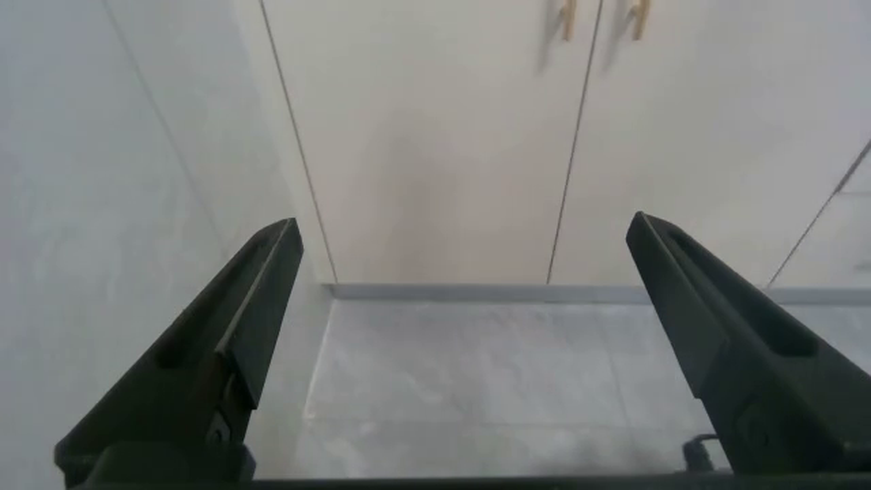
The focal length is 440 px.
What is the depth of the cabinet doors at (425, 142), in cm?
61.3
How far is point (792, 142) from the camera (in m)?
0.591
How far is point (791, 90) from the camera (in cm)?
54.2
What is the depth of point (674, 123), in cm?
57.8
